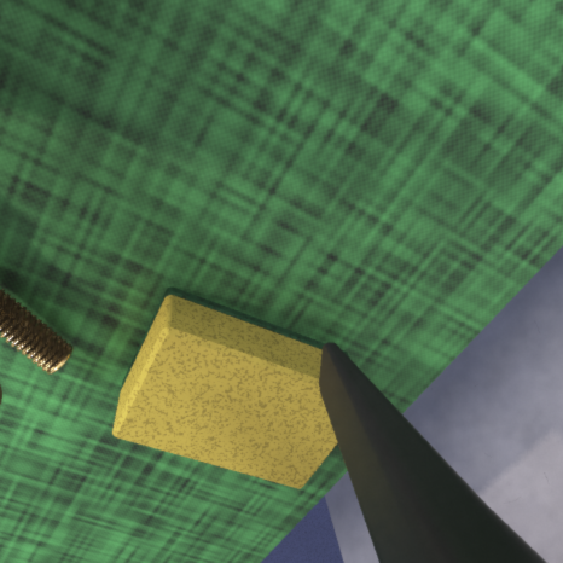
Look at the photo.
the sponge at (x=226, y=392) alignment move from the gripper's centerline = right 0.019 m, then down 0.060 m
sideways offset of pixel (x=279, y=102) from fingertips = right 0.039 m
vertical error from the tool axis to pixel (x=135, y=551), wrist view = down 0.217 m
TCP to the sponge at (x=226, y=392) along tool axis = 0.064 m
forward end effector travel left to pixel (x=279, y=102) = 0.094 m
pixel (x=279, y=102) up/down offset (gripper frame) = up 0.048 m
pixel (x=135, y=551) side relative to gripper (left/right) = left
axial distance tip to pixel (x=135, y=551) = 0.103 m
